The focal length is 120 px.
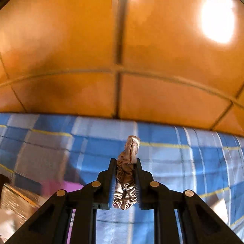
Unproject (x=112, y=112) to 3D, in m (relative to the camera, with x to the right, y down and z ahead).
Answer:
(-0.027, -0.028, 0.343)

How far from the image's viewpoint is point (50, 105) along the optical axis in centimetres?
33.3

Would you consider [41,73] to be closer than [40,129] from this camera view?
Yes

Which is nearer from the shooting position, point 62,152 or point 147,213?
point 147,213

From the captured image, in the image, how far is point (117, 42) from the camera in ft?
0.622

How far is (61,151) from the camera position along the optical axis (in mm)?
265

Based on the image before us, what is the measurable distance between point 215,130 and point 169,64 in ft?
1.148

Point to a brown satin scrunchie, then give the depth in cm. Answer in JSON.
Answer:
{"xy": [127, 168], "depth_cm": 9.7}

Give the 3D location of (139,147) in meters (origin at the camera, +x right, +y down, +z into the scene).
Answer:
(0.046, 0.066, 0.287)

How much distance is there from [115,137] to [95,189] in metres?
0.235

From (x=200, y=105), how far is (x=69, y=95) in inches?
15.21

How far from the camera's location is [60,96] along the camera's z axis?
11.96 inches

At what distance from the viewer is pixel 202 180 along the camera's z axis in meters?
0.232

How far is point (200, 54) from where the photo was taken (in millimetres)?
175

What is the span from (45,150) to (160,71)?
35.5cm

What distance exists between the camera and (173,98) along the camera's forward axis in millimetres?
285

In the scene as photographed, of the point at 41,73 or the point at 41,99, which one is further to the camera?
the point at 41,99

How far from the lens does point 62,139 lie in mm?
286
